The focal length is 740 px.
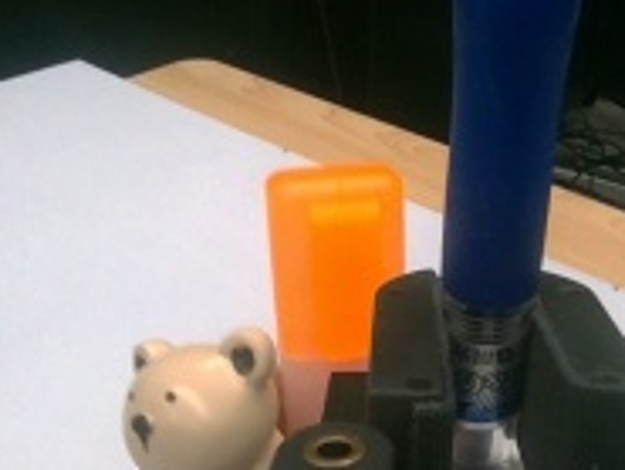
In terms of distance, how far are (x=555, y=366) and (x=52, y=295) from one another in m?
0.279

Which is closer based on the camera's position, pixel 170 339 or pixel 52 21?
pixel 170 339

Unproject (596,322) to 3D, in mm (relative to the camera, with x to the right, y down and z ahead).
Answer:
(30, 9, 74)

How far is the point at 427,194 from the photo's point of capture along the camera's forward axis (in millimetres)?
411

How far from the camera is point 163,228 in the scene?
35.7 centimetres

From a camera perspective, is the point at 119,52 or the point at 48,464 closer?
the point at 48,464

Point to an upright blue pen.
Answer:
[508, 136]

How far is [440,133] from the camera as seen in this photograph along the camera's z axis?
149.0 cm

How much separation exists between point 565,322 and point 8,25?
3.387ft

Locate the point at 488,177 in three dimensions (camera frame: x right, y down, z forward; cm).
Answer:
(1.6, -0.5, 6.7)

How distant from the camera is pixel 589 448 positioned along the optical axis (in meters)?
0.065

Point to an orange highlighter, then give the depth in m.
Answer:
[336,272], 0.137 m

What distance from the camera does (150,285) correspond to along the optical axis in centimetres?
32.0

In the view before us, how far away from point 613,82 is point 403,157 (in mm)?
1614

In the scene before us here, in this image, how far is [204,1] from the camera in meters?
1.237

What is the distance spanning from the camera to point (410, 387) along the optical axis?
2.48 inches

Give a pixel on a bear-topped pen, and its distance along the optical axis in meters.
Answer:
[197, 417], 0.120 meters

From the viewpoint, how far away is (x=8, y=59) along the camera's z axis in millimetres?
1000

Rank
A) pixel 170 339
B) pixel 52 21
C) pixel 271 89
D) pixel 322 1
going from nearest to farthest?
pixel 170 339 → pixel 271 89 → pixel 52 21 → pixel 322 1

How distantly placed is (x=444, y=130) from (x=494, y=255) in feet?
4.771
